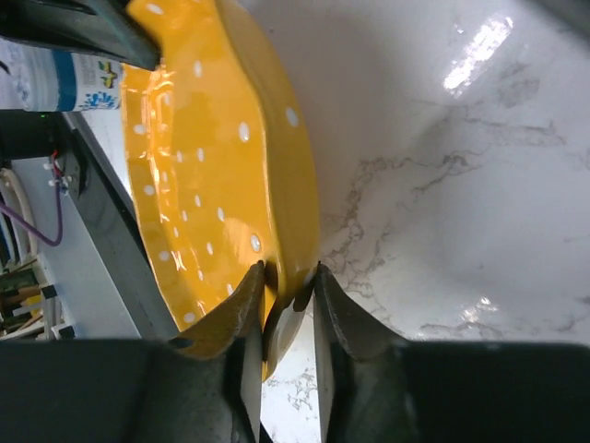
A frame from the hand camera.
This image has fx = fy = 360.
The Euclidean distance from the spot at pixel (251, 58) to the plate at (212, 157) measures 84 mm.
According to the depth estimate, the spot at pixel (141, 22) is 183 mm from the camera.
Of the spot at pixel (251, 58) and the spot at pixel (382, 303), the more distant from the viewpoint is the spot at pixel (382, 303).
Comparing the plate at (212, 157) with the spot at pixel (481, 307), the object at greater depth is the plate at (212, 157).
